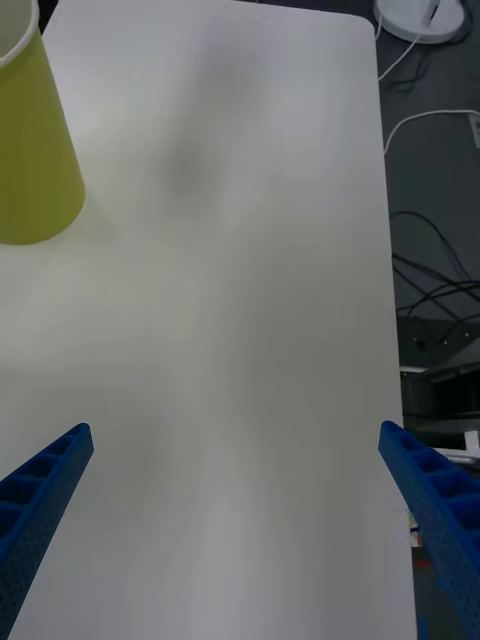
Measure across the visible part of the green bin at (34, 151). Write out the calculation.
True size: about 22.6 cm
Edge pixels: (42, 41), (42, 240)
Size in pixels = 240 - 41 = 199 px
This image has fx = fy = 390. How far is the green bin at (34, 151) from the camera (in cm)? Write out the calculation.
Distance = focal length * true size / size in pixels = 390 * 22.6 / 199 = 44.3 cm
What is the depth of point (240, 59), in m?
0.69
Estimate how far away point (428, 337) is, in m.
1.09
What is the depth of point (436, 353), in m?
1.07
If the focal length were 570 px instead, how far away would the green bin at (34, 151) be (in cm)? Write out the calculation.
Distance = focal length * true size / size in pixels = 570 * 22.6 / 199 = 64.7 cm
